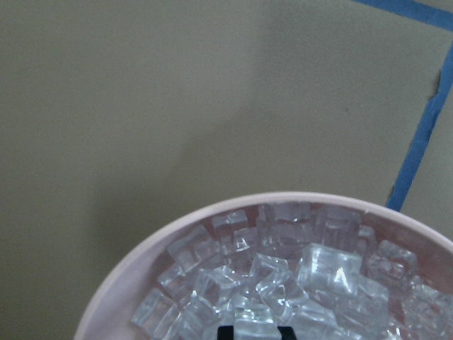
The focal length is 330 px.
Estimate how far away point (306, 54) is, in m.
0.21
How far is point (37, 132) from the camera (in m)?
0.23
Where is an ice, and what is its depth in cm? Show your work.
Position in the image: (328, 269)
Edges: (299, 264), (358, 274)
Apparent size = √((358 − 299)² + (274 − 264)²) = 60 px
Real size ≈ 3.1 cm
Depth = focal length × real size / apparent size = 330 × 3.1 / 60 = 17.1 cm
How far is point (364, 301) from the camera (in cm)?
17.2
